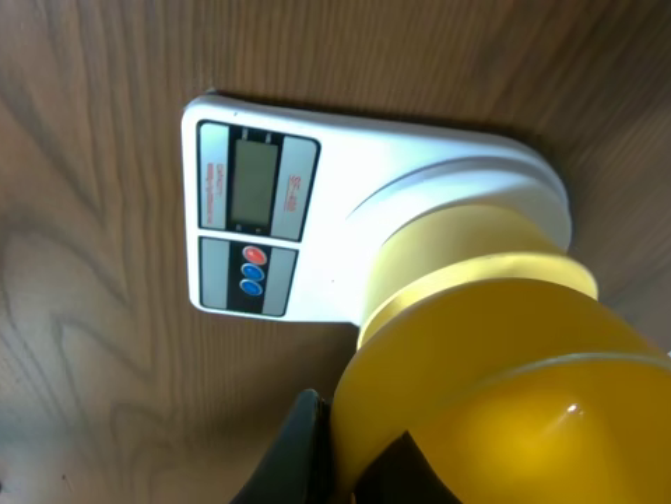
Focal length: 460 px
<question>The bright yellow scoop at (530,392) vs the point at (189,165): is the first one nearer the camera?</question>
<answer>Yes</answer>
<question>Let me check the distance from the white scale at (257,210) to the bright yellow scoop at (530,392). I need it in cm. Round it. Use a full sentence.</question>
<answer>Going straight from the white scale at (257,210) to the bright yellow scoop at (530,392) covers 17 centimeters.</answer>
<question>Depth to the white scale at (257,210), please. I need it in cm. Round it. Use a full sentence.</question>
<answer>The distance between the camera and the white scale at (257,210) comes out to 23 centimeters.</answer>
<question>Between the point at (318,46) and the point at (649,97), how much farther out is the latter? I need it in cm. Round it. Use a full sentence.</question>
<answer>The camera's distance to the point at (649,97) is greater than its distance to the point at (318,46) by 4 centimeters.</answer>
